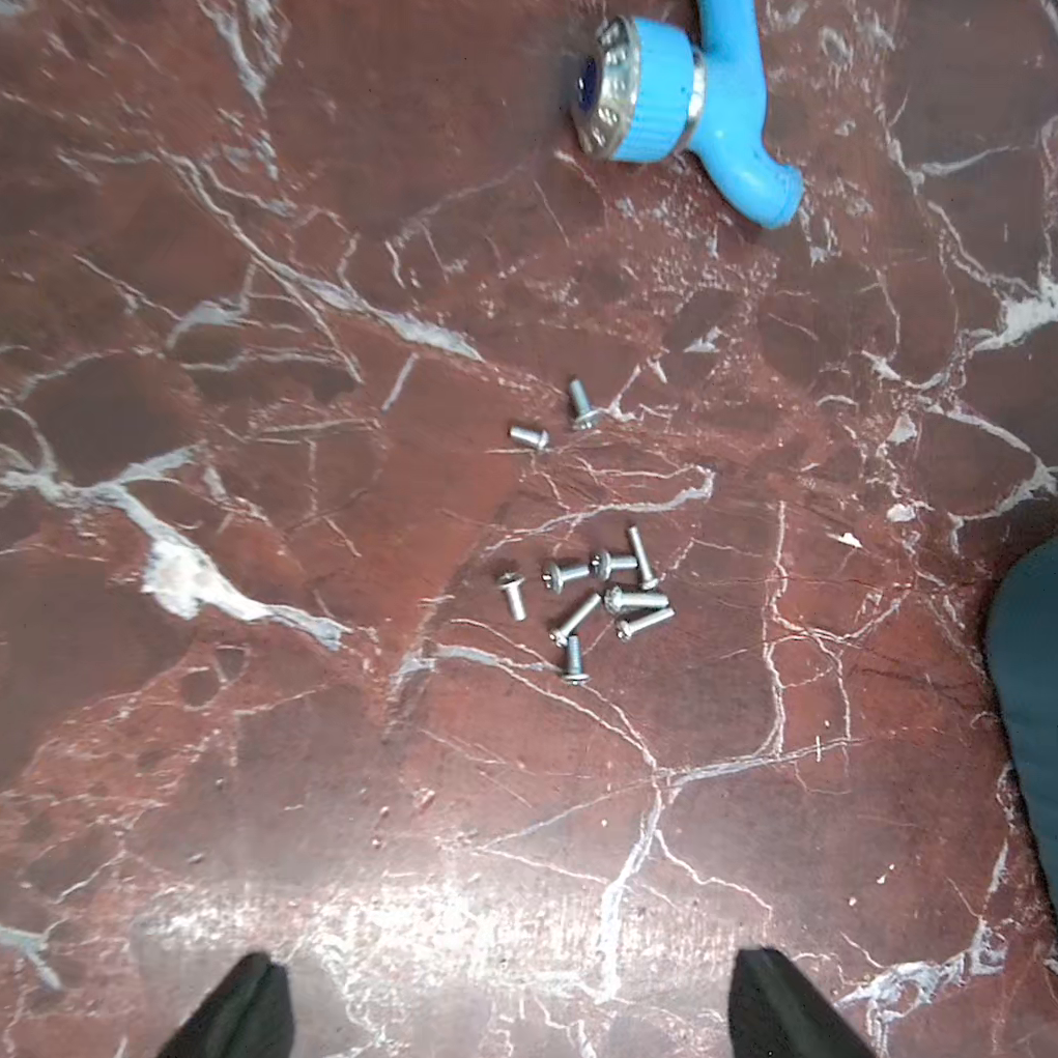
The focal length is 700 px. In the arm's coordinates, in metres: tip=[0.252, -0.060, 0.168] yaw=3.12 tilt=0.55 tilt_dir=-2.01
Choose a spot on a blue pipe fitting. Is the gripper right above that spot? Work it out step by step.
Blue pipe fitting: at (679, 105)
Where the gripper would land: (406, 752)
Error right in the image ≈ 0.085 m
Error up in the image ≈ 0.202 m
Image right, in the arm's axes = (cos(yaw), sin(yaw)) = (cos(3.12), sin(3.12)) = (-1.000, 0.022)
Image up, in the arm's axes = (-sin(yaw), cos(yaw)) = (-0.022, -1.000)
Move = error right × image right + error up × image up = 0.085 × (-1.000, 0.022) + 0.202 × (-0.022, -1.000) = (-0.089, -0.200) m
Target = tip + move = (0.252, -0.060) + (-0.089, -0.200) = (0.163, -0.260) m
Distance to move = √((-0.089)² + (-0.200)²) = 0.219 m
Lined up (within 0.02 m)? 0.219 ≥ 0.02, so no
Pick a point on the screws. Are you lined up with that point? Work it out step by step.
Screws: at (594, 599)
Where the gripper would land: (406, 752)
Error right in the image ≈ 0.067 m
Error up in the image ≈ 0.049 m
Image right, in the arm's axes = (cos(yaw), sin(yaw)) = (cos(3.12), sin(3.12)) = (-1.000, 0.022)
Image up, in the arm's axes = (-sin(yaw), cos(yaw)) = (-0.022, -1.000)
Move = error right × image right + error up × image up = 0.067 × (-1.000, 0.022) + 0.049 × (-0.022, -1.000) = (-0.068, -0.048) m
Target = tip + move = (0.252, -0.060) + (-0.068, -0.048) = (0.184, -0.108) m
Distance to move = √((-0.068)² + (-0.048)²) = 0.083 m
Lined up (within 0.02 m)? 0.083 ≥ 0.02, so no
